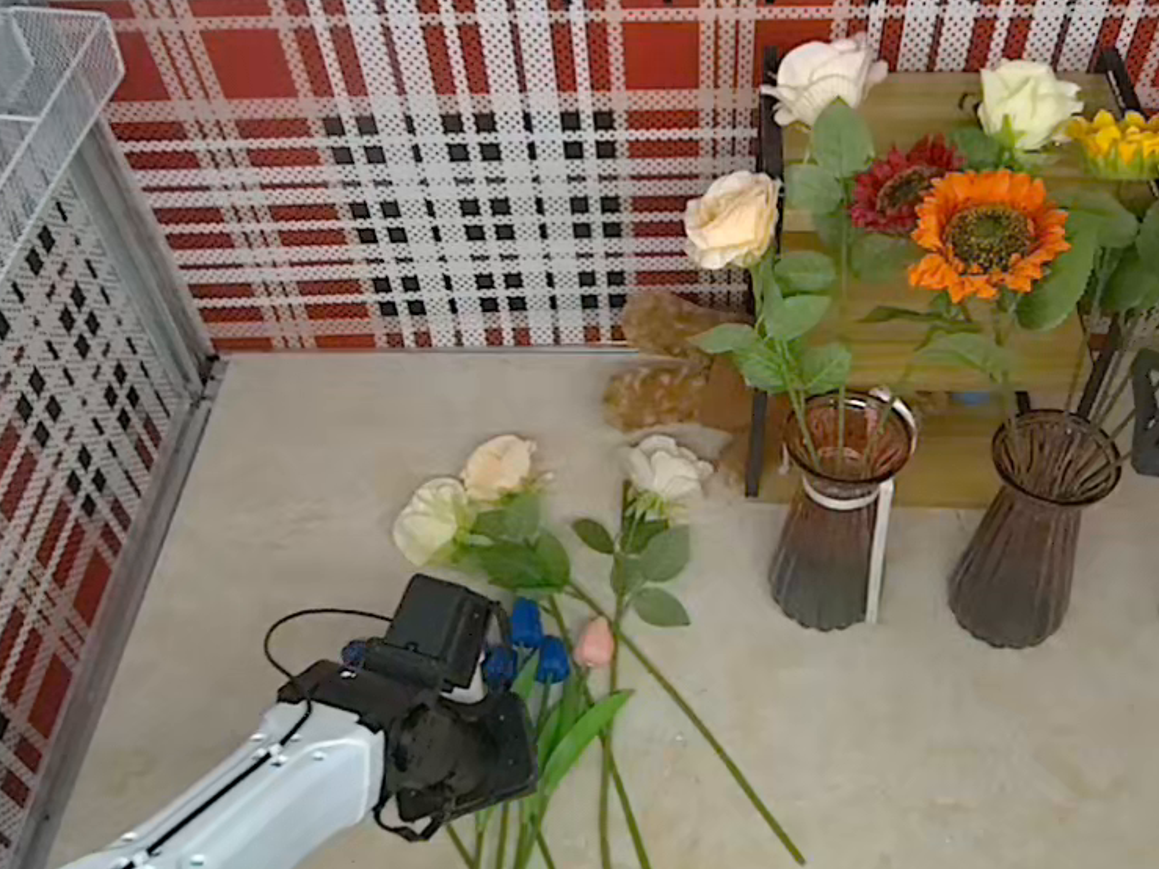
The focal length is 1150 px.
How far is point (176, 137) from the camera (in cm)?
107.2
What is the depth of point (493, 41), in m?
1.002
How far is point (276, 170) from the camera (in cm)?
110.8
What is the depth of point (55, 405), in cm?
103.0
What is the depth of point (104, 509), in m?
1.118
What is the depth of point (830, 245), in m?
0.854
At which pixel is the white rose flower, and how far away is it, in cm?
(1028, 104), 80.1 cm
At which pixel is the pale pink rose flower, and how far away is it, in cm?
(827, 82), 79.6 cm
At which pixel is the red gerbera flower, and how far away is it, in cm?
(885, 187), 79.2 cm
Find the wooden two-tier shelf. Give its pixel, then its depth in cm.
(933, 259), 70.6 cm
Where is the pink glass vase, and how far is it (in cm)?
(844, 449), 93.5 cm
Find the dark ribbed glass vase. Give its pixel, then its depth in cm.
(1012, 584), 95.7 cm
